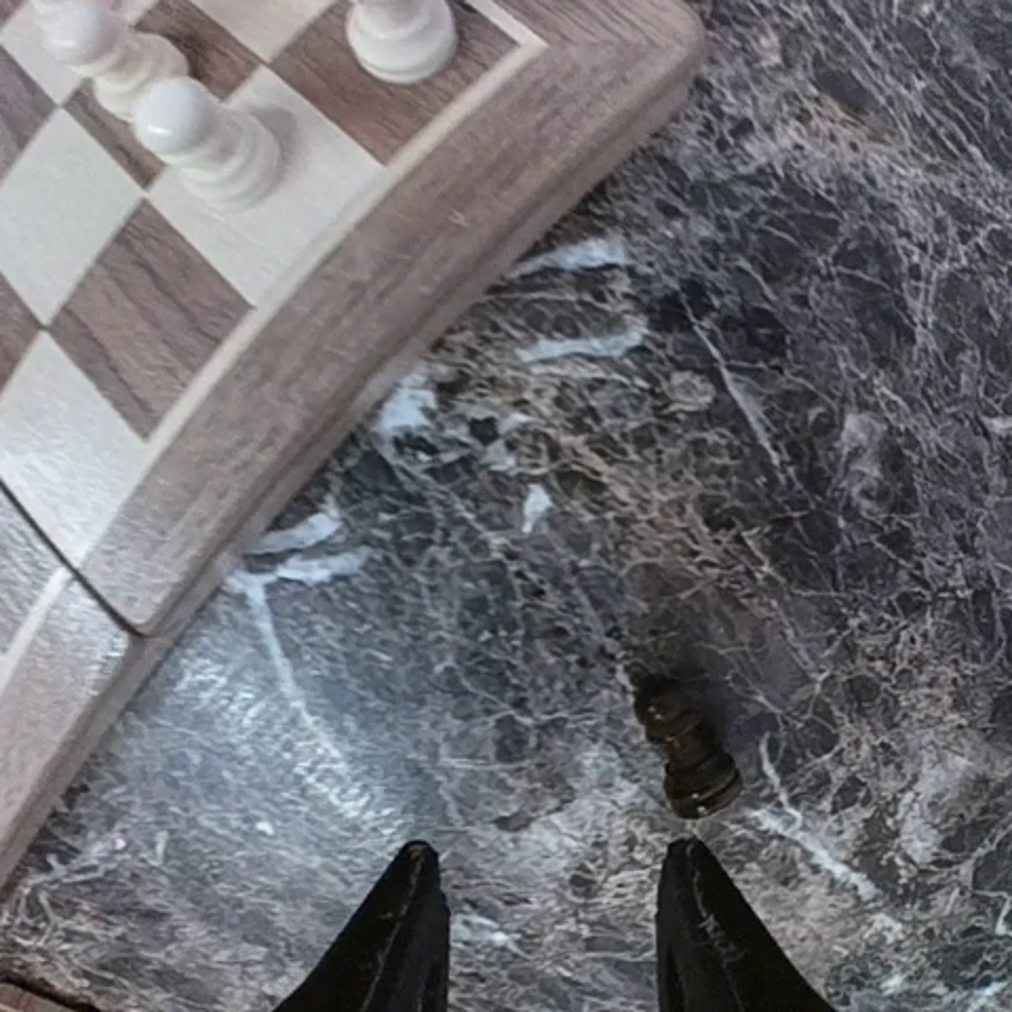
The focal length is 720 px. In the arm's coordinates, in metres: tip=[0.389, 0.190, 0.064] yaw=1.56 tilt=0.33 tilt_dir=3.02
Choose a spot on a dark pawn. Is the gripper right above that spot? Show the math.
Dark pawn: pixel (703, 781)
Spot straight below the gripper: (543, 733)
Error right in the image ~ 0.032 m
Error up in the image ~ -0.010 m
Image right, in the arm's axes = (cos(yaw), sin(yaw)) = (cos(1.56), sin(1.56)) = (0.011, 1.000)
Image up, in the arm's axes = (-sin(yaw), cos(yaw)) = (-1.000, 0.011)
Move = error right * image right + error up * image up = 0.032 * (0.011, 1.000) + (-0.010) * (-1.000, 0.011) = (0.010, 0.032) m
Target = tip + move = (0.389, 0.190) + (0.010, 0.032) = (0.399, 0.222) m
Length of the move = sqrt(0.010**2 + 0.032**2) = 0.034 m
Lined up (within 0.02 m)? 0.034 >= 0.02, so no
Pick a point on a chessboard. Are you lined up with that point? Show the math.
Chessboard: pixel (131, 363)
Spot straight below the gripper: (543, 733)
Error right in the image ~ -0.069 m
Error up in the image ~ 0.074 m
Image right, in the arm's axes = (cos(yaw), sin(yaw)) = (cos(1.56), sin(1.56)) = (0.011, 1.000)
Image up, in the arm's axes = (-sin(yaw), cos(yaw)) = (-1.000, 0.011)
Move = error right * image right + error up * image up = -0.069 * (0.011, 1.000) + 0.074 * (-1.000, 0.011) = (-0.075, -0.068) m
Target = tip + move = (0.389, 0.190) + (-0.075, -0.068) = (0.314, 0.122) m
Length of the move = sqrt((-0.075)**2 + (-0.068)**2) = 0.101 m
Lined up (within 0.02 m)? 0.101 >= 0.02, so no
